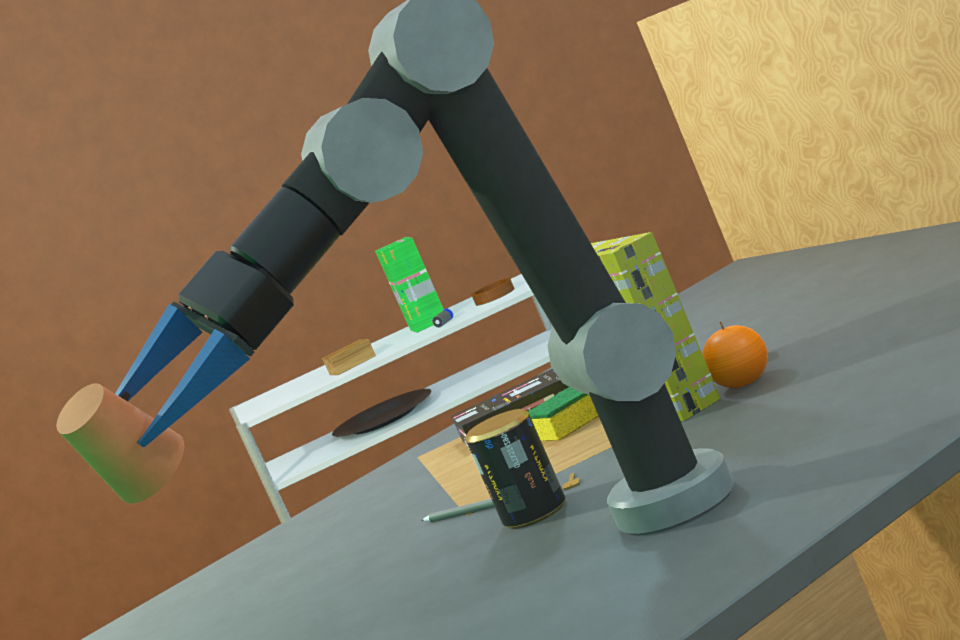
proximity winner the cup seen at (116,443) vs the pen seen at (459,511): the cup
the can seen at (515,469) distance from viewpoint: 5 feet
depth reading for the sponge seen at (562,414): 6 feet
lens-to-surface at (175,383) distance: 16 feet
